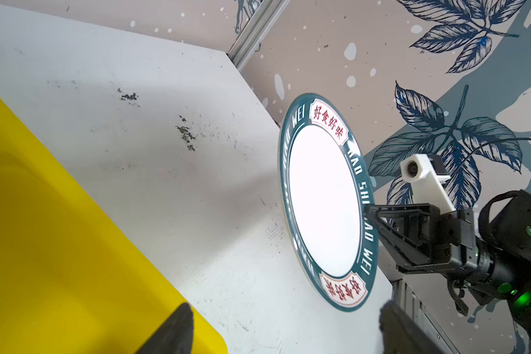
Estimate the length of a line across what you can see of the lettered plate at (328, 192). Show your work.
Real size ~ 16.7 cm
Opposite edges: (316, 94), (341, 309)
Size in pixels = sqrt((341 - 316)**2 + (309 - 94)**2) = 216 px
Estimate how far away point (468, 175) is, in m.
0.520
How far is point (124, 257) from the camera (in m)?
0.165
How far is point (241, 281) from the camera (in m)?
0.325
